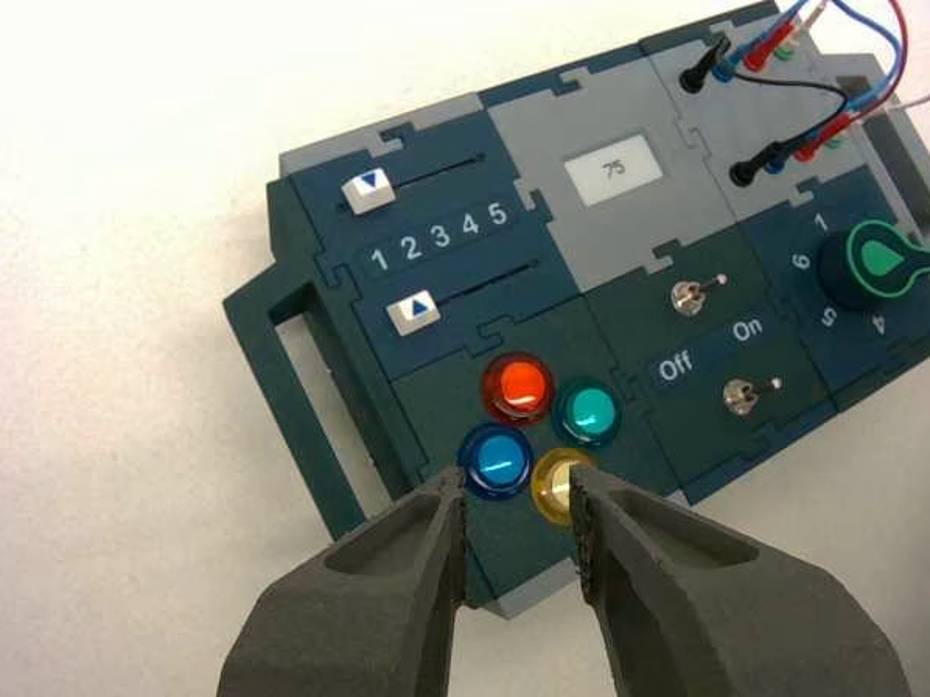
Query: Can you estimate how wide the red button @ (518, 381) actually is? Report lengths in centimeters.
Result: 3 cm
